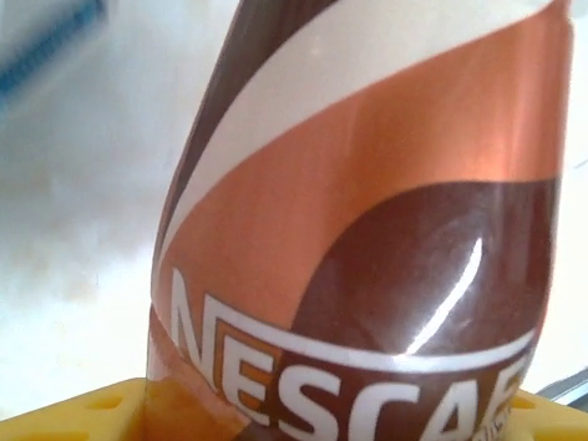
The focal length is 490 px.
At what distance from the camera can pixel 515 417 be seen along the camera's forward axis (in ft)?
0.24

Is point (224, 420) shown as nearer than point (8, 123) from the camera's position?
Yes

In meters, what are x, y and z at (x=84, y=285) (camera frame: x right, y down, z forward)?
(-0.086, 0.027, 0.200)

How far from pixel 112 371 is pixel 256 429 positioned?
165mm

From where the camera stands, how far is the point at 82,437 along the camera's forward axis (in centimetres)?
6.9

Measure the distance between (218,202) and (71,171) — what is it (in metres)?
0.16

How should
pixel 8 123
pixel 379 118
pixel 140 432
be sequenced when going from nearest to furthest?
pixel 379 118
pixel 140 432
pixel 8 123

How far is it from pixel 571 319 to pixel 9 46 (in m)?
0.29

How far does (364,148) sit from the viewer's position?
0.184 feet

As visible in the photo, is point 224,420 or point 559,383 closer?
point 224,420

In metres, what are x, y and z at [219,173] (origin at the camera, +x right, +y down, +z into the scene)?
(-0.009, -0.006, 0.062)

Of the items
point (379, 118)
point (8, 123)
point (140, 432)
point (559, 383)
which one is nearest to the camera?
point (379, 118)

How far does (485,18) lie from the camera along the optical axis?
56 millimetres

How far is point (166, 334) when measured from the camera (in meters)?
0.07

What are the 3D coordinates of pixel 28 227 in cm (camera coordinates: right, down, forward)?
(-10.6, 0.3, 19.5)

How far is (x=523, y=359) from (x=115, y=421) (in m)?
0.06

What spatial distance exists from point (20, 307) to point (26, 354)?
0.063 ft

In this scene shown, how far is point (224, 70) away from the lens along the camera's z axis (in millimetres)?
67

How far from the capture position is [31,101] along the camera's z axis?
0.19m

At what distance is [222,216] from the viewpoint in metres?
0.06

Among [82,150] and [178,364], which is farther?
[82,150]

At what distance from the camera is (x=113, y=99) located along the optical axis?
0.20 m
